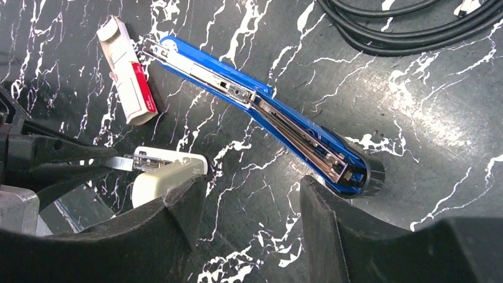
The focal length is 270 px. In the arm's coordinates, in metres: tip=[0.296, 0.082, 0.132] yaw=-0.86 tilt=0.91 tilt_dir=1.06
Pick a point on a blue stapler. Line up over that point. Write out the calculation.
Blue stapler: at (351, 171)
Where the gripper would land: (306, 162)
Offset right in the picture ≈ 0.051 m
Offset up in the picture ≈ 0.005 m, ignoring height (the point only appears below the landing spot because of the viewpoint)
Picture right, in the arm's axes = (cos(yaw), sin(yaw)) = (cos(-0.86), sin(-0.86)) = (0.652, -0.758)
Picture up, in the arm's axes = (-sin(yaw), cos(yaw)) = (0.758, 0.652)
Move = offset right * picture right + offset up * picture up = 0.051 * (0.652, -0.758) + 0.005 * (0.758, 0.652) = (0.037, -0.035) m
Target = tip + move = (0.296, 0.082) + (0.037, -0.035) = (0.333, 0.047) m
Length of the move = sqrt(0.037^2 + (-0.035)^2) = 0.051 m
Lined up to begin with (within 0.02 m)? 0.051 >= 0.02, so no
